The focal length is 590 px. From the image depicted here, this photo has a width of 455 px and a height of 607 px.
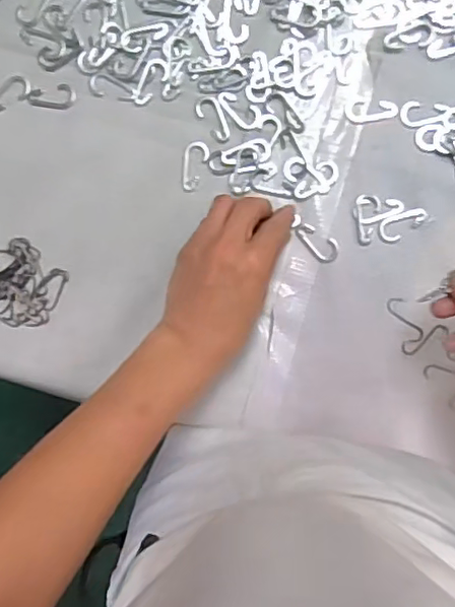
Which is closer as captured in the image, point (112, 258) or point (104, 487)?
point (104, 487)

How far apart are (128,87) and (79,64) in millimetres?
42

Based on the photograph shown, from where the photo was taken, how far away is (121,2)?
456 millimetres

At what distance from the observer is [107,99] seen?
0.46m

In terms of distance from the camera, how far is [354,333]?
1.437 ft

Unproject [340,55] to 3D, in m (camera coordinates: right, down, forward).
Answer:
(0.084, -0.184, 0.436)

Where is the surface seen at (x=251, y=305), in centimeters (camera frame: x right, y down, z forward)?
(1.6, 0.1, 39.2)

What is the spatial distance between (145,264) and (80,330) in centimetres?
7.2

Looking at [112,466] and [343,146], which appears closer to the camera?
[112,466]

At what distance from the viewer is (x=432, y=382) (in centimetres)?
43.3

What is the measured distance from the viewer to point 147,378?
1.195 ft

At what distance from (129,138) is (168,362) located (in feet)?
0.61

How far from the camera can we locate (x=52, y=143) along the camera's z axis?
0.46 metres

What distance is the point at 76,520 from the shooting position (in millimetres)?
333

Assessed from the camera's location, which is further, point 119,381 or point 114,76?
point 114,76

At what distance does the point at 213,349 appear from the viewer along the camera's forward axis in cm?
38.5

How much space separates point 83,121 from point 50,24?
80mm

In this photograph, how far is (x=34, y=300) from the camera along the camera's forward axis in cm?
46.4

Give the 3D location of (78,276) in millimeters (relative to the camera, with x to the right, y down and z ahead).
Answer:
(-115, -21, 464)

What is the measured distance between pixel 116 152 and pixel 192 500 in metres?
0.26
